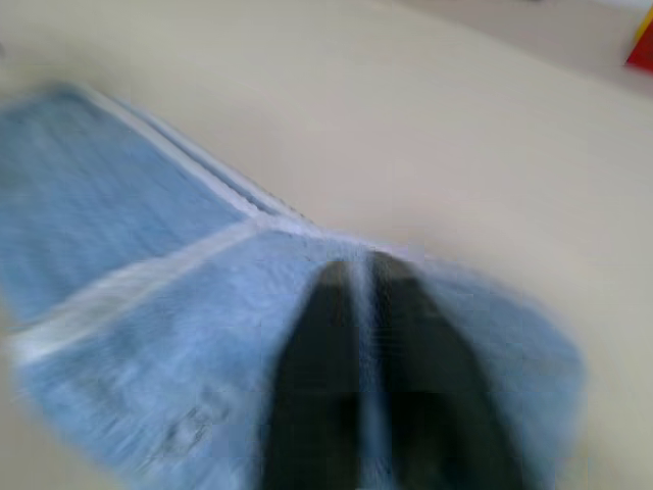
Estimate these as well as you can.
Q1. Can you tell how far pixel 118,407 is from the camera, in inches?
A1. about 4.3 inches

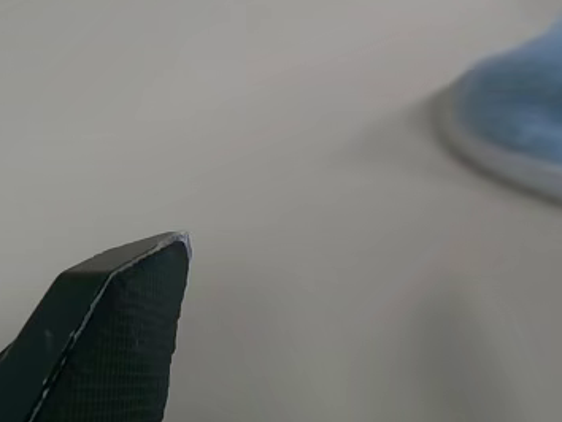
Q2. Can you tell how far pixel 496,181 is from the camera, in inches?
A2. about 6.9 inches

